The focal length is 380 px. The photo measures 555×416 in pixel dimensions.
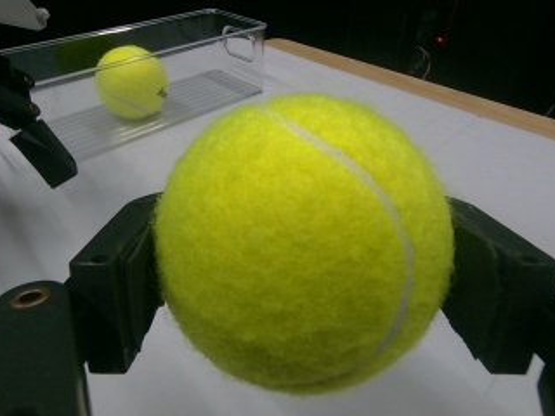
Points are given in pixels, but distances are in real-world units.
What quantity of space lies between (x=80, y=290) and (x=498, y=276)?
0.075 m

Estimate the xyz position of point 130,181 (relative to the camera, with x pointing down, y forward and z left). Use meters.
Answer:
(-0.021, 0.294, 0.116)

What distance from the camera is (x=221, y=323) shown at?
5.3cm

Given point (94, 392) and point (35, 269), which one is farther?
point (35, 269)

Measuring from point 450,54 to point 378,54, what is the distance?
530 millimetres

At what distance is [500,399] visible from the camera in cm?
17.4

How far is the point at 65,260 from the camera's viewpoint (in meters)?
0.228

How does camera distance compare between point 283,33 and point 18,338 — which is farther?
point 283,33

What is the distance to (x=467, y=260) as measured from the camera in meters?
0.078

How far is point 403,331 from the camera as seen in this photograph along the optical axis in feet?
0.182

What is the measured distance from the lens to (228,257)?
5.0 centimetres

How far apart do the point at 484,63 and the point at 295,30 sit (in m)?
0.800

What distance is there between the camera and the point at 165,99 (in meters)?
0.342

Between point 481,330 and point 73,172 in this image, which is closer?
point 481,330

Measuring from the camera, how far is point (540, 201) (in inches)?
11.28

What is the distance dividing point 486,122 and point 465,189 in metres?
0.130

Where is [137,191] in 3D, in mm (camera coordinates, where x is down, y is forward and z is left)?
(-13, 284, 106)
